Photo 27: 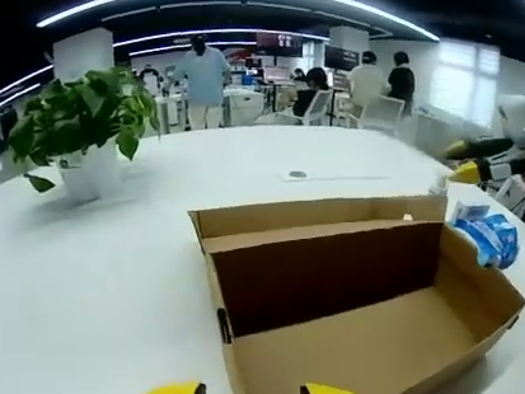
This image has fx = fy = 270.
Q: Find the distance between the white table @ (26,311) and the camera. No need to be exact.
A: 0.23 m
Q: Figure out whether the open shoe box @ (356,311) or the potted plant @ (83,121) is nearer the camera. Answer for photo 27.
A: The open shoe box
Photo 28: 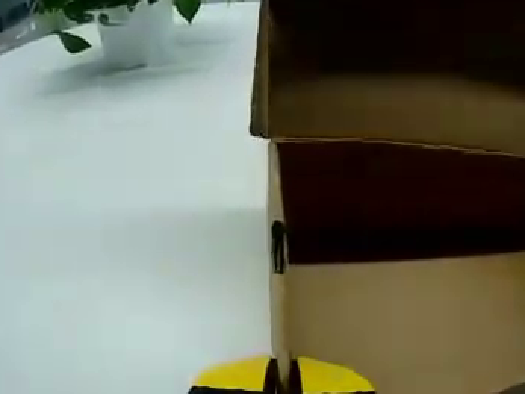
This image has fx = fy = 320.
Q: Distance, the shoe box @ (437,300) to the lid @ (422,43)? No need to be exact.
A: 0.19 m
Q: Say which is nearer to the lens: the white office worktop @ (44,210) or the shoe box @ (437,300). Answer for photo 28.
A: The shoe box
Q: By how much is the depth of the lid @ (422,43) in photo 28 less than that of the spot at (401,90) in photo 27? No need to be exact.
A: 2.42 m
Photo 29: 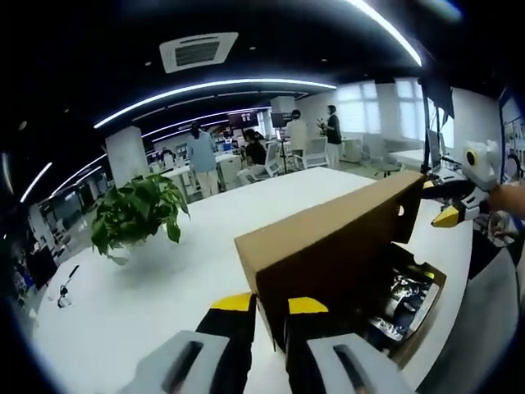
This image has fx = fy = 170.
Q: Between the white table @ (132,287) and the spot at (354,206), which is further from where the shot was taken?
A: The white table @ (132,287)
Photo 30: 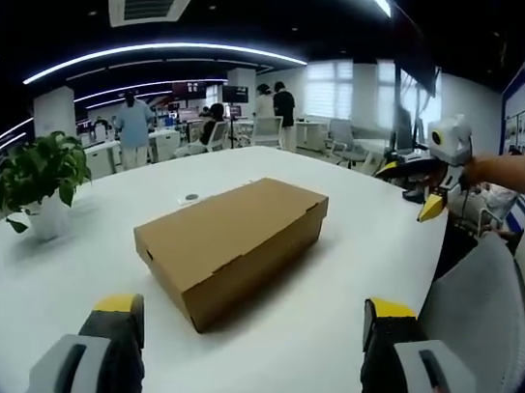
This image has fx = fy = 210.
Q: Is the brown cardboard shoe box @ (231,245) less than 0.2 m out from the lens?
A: No
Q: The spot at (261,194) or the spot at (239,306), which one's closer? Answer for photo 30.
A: The spot at (239,306)
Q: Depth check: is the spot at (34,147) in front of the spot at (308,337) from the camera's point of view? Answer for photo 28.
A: No
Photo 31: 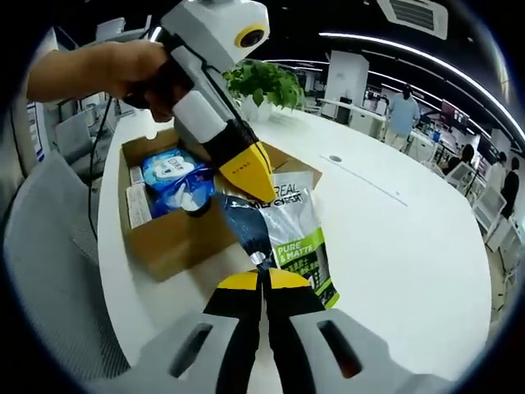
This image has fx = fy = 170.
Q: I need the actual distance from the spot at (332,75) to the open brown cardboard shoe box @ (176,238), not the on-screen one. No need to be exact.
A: 6.04 m
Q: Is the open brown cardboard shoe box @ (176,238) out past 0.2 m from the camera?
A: No
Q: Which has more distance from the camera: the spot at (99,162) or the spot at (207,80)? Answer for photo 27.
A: The spot at (207,80)
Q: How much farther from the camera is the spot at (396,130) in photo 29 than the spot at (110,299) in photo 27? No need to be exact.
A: 2.83 m
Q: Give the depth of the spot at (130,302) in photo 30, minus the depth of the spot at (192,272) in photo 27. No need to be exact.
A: -0.24 m
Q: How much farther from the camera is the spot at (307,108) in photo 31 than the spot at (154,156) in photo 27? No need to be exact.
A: 2.39 m
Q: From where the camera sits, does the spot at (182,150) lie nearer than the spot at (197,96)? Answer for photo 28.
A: Yes
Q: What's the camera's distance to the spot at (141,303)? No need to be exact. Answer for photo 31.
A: 0.13 m
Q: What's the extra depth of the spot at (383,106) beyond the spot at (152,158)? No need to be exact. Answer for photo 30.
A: 0.83 m
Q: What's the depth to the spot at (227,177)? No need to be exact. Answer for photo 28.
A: 0.30 m
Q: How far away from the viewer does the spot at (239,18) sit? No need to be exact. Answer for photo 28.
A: 0.73 m
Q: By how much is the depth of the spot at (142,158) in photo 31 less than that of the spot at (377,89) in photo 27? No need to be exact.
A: 2.31 m
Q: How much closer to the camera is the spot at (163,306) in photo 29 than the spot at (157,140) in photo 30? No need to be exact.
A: 2.33 m
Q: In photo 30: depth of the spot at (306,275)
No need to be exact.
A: 0.31 m
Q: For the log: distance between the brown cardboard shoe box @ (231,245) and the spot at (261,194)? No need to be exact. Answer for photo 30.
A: 0.15 m
